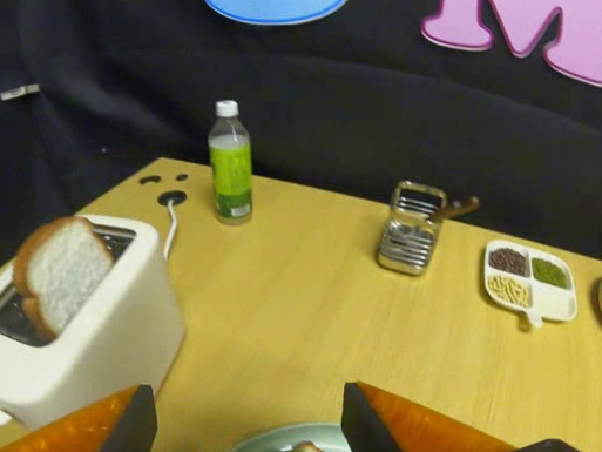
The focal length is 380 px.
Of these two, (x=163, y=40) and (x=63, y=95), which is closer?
(x=163, y=40)

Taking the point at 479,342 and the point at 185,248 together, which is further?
the point at 185,248

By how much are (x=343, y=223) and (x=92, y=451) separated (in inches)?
23.60

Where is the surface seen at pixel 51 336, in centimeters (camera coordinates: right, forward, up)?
(-16.3, 20.5, -8.4)

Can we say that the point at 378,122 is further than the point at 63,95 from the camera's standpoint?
No

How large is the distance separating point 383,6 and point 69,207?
3.125ft

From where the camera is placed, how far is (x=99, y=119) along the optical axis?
828 mm

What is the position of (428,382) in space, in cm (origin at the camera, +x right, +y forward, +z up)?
(14.6, 37.5, -19.3)

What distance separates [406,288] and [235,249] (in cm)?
25.9

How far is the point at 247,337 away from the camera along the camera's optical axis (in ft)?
1.367

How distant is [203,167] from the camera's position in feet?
2.782

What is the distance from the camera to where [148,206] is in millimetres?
668

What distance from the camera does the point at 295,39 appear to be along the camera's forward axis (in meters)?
0.618

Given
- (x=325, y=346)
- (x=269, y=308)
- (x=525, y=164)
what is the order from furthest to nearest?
(x=525, y=164) > (x=269, y=308) > (x=325, y=346)

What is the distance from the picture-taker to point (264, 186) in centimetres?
77.2

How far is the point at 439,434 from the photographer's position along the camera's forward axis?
0.096 meters

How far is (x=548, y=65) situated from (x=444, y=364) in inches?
22.08

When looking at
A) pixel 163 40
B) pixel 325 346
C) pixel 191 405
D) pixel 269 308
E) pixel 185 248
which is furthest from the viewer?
pixel 163 40

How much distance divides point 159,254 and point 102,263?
0.189 feet

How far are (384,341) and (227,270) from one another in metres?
0.238

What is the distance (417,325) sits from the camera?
45.4 centimetres

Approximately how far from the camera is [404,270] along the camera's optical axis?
0.540 metres

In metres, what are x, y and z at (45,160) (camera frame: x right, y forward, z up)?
(-0.676, 0.854, 0.212)
